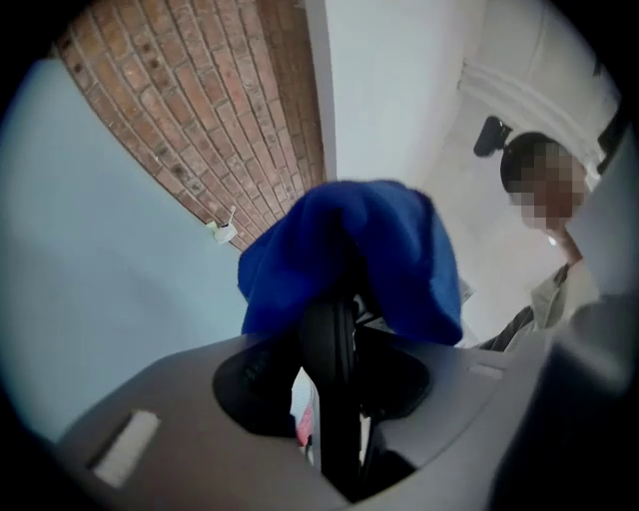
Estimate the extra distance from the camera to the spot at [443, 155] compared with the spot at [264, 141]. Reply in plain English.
Around 0.766 m deeper.

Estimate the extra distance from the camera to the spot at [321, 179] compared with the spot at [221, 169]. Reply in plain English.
Around 0.396 m deeper.

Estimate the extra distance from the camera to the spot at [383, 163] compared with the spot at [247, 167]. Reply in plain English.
Around 0.307 m deeper.

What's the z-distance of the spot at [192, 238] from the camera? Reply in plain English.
Estimated at 0.439 m.

